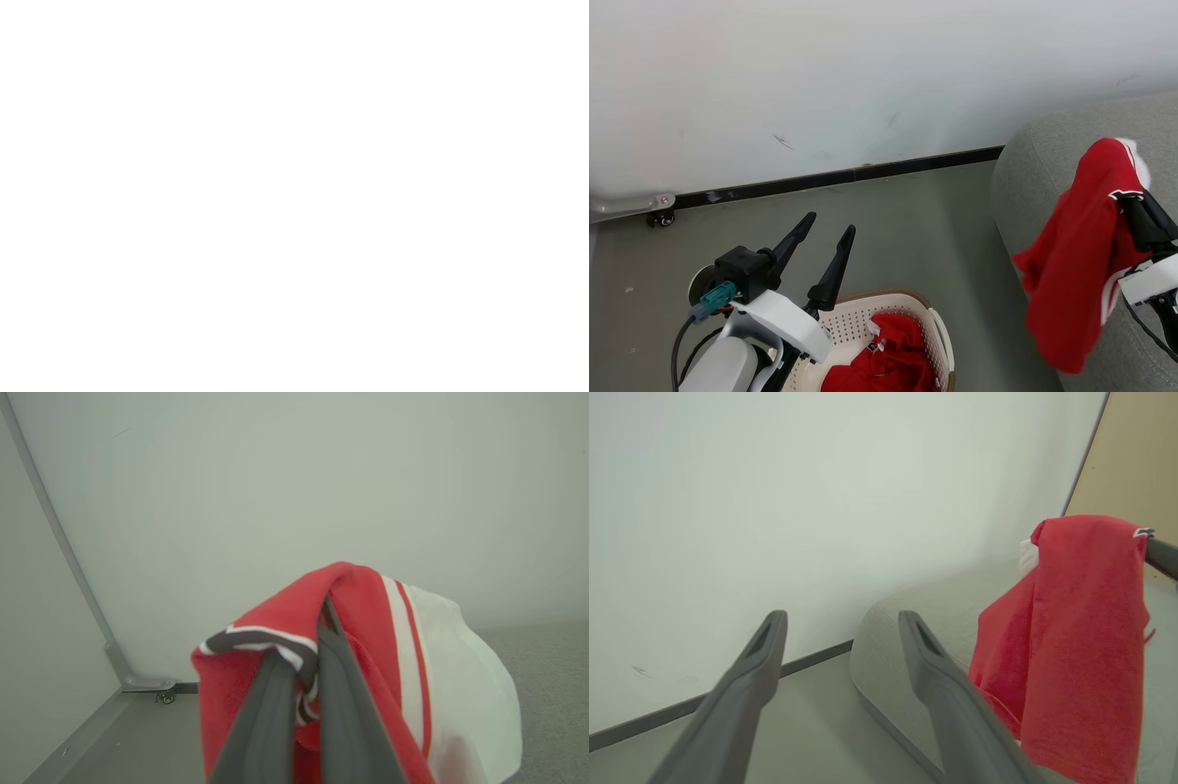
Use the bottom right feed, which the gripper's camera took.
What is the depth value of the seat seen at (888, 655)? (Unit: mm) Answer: Around 621 millimetres
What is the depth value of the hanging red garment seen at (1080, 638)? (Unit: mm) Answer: Around 246 millimetres
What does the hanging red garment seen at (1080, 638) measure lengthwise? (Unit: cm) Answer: Around 24.6 centimetres
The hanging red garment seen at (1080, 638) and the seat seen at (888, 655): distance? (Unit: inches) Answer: Around 15.9 inches
